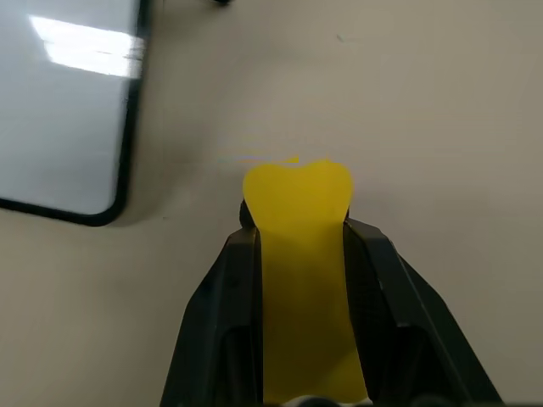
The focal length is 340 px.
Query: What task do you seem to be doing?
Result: You seem to be picking up or moving a yellow object over a pale surface.
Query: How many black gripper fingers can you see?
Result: You can see two black gripper fingers.
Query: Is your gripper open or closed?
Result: Closed around something yellow
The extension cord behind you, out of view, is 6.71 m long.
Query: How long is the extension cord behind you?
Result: 6.71 m
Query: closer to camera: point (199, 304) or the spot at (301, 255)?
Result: point (199, 304)
